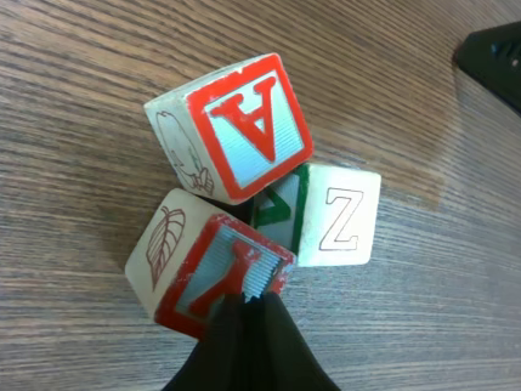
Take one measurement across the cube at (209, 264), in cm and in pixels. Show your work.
Real size ~ 2.9 cm
Edges: (173, 328), (236, 219)
Size in pixels = sqrt((236 - 173)**2 + (328 - 219)**2) = 126 px
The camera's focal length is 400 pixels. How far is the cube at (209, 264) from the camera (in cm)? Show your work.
Distance from the camera = focal length * real size / size in pixels = 400 * 2.9 / 126 = 9.2 cm
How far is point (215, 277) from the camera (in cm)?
9.3
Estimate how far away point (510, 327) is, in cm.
24.7
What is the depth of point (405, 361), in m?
0.190
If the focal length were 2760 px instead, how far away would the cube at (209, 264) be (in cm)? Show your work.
Distance from the camera = focal length * real size / size in pixels = 2760 * 2.9 / 126 = 63.5 cm
